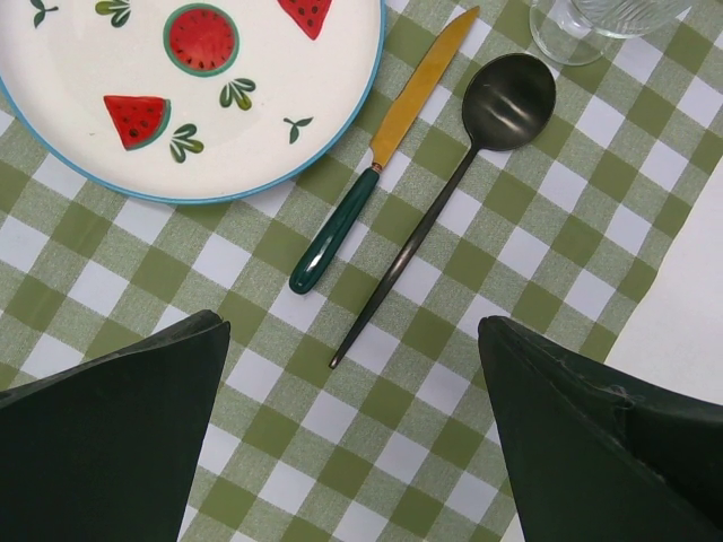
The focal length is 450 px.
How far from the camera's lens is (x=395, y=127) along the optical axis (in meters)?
0.257

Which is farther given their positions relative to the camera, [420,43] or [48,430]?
[420,43]

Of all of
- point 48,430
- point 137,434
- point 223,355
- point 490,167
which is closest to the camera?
point 48,430

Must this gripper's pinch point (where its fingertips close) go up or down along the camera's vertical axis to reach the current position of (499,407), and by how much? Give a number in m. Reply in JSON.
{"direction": "down", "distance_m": 0.022}

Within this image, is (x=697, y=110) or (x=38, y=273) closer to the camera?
(x=38, y=273)

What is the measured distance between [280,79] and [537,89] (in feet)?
0.464

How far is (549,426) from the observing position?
0.314ft

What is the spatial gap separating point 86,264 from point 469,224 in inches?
8.67

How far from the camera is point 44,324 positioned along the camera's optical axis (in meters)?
0.244

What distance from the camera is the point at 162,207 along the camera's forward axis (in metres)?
0.249

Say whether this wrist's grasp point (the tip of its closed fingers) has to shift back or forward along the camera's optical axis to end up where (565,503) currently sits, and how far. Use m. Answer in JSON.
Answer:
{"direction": "back", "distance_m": 0.061}

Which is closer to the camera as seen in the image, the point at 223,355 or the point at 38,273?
the point at 223,355

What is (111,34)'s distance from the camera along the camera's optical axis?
23.9 centimetres

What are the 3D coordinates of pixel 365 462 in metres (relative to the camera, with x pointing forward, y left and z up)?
(0.261, -0.004, -0.115)

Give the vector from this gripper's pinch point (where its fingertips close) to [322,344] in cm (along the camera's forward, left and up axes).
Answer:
(10.9, 1.8, -2.6)

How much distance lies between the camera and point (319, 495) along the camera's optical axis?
0.259m

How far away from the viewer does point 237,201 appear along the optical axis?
0.253 meters

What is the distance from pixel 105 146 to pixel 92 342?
10.9cm

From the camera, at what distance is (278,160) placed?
0.242 meters

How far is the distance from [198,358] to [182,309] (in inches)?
5.39

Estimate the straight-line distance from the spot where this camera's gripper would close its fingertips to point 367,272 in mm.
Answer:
112

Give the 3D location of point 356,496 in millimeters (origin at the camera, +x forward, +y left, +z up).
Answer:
(261, 1, -135)

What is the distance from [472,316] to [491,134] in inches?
4.19

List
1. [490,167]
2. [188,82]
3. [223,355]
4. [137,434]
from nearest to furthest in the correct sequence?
[137,434]
[223,355]
[188,82]
[490,167]

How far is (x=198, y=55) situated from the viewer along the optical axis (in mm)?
243

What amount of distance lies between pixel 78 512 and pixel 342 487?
21.0 centimetres

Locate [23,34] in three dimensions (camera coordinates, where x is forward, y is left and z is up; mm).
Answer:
(231, 176, 123)
